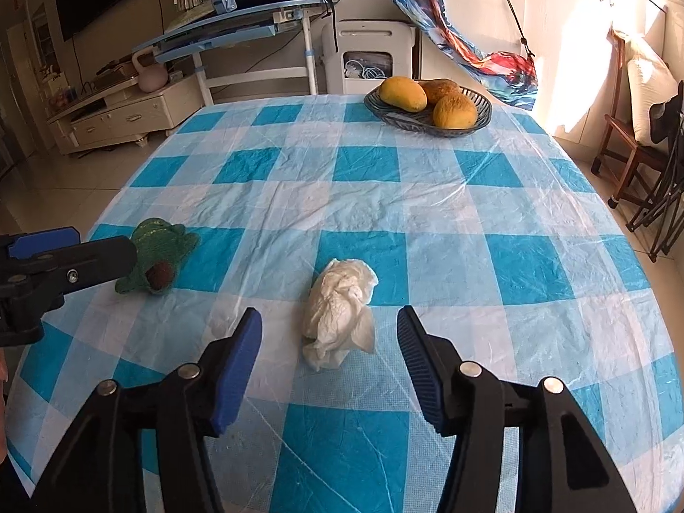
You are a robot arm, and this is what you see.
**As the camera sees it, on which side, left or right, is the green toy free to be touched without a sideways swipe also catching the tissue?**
Left

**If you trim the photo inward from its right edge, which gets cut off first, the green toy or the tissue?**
The tissue

